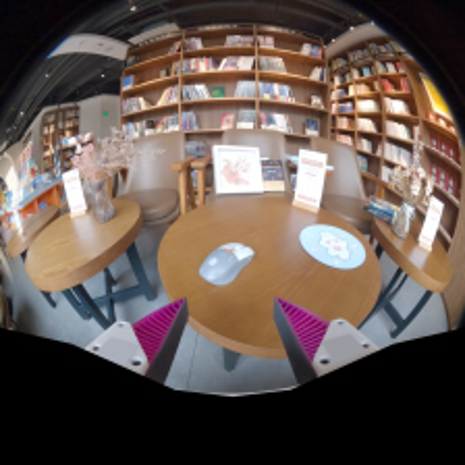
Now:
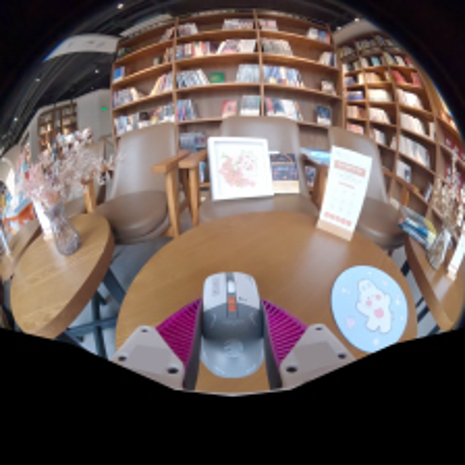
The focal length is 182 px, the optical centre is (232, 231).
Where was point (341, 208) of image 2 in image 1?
[308, 191]
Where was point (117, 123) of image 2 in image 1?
[125, 129]
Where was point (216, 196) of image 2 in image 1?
[219, 190]
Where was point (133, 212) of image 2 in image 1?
[150, 202]
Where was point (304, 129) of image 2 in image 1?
[291, 140]
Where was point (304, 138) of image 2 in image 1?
[292, 147]
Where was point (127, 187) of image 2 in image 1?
[140, 185]
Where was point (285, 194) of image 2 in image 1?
[273, 191]
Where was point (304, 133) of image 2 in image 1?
[292, 144]
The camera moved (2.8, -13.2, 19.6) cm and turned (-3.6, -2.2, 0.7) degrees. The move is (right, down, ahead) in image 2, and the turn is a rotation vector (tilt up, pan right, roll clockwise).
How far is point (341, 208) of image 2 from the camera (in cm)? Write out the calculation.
Match in image 1: (308, 191)
Lens distortion: too large to triangulate
Estimated depth ≈ 39.1 cm
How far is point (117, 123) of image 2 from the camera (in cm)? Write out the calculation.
Match in image 1: (125, 129)
Lens distortion: too large to triangulate
Estimated depth ≈ 149.9 cm
